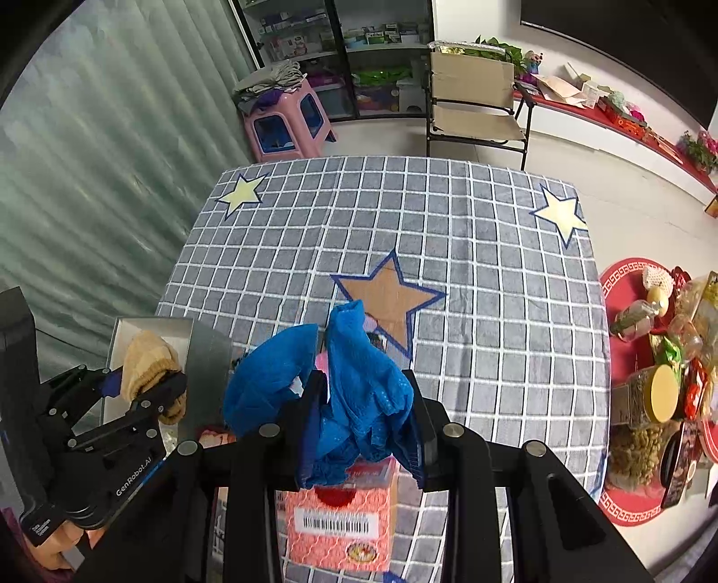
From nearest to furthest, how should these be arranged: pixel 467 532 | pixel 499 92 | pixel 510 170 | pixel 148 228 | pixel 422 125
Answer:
pixel 467 532 < pixel 510 170 < pixel 148 228 < pixel 499 92 < pixel 422 125

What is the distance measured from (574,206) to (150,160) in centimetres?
118.1

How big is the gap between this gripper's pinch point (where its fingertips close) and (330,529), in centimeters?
12.7

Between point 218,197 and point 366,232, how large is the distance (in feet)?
1.169

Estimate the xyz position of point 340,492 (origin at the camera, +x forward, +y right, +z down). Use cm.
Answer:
(16.1, -1.5, 13.0)

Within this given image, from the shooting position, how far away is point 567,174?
1052 millimetres

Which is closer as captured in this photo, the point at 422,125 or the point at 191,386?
the point at 191,386

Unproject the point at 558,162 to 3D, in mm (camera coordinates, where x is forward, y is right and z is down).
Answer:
(1088, 1089, -796)

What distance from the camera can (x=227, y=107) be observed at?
929 mm

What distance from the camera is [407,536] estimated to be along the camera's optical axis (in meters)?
0.246

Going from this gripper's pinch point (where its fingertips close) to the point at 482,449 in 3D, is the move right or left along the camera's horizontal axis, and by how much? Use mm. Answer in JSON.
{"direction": "right", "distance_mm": 32}

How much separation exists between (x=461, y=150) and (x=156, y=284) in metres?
1.485

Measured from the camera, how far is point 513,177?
1.350 ft

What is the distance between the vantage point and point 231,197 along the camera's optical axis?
0.506m

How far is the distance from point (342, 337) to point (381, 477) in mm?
145

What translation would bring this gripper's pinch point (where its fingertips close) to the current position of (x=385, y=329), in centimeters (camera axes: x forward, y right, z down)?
(22.8, 2.9, -0.6)

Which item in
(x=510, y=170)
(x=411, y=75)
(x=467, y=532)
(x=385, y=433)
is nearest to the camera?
(x=467, y=532)

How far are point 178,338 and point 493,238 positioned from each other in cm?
54.0

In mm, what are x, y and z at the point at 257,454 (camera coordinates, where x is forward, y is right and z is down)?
(62, -27, 39)

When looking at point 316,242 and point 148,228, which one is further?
point 148,228

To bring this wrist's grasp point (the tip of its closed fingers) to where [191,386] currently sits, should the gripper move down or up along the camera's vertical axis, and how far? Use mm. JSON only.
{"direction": "down", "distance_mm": 62}

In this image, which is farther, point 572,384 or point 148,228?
point 148,228

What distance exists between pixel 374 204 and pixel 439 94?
1.045m

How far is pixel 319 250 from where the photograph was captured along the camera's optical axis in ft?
1.376

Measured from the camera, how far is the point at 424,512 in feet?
0.845

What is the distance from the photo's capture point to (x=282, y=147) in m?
1.178

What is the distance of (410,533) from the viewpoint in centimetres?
24.7
